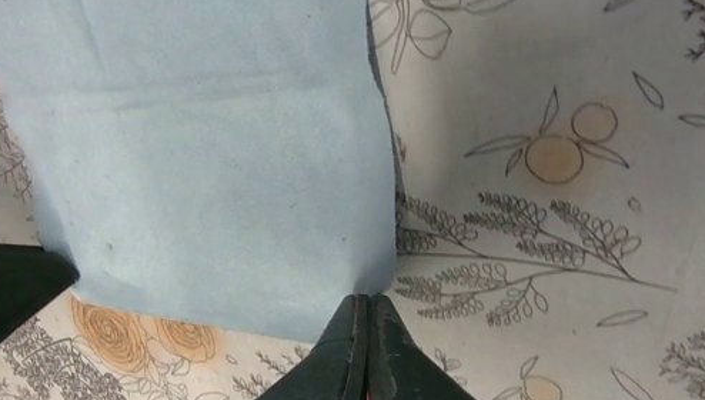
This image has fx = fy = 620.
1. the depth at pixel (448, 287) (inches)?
~5.9 in
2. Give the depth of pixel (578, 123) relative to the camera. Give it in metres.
~0.120 m
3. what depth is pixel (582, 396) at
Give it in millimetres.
~143 mm
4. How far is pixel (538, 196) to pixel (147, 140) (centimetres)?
~10.9 cm
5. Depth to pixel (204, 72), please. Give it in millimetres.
~158 mm
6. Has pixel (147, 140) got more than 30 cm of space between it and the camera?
no
